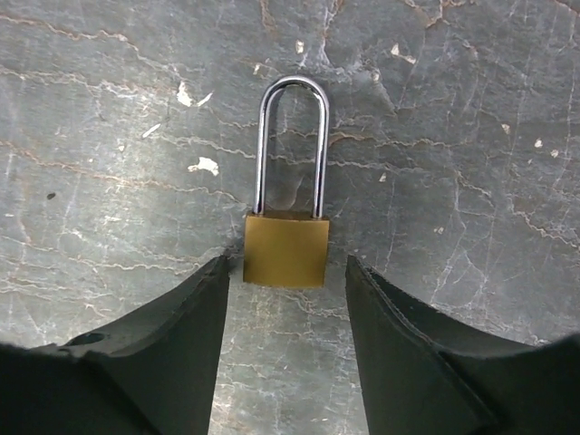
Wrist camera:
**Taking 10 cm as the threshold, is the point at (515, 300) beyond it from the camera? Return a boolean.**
true

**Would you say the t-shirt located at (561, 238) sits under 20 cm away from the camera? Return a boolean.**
no t-shirt in view

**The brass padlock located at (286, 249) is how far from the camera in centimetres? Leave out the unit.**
13.8

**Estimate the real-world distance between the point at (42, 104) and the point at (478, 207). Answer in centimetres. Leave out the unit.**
16.0

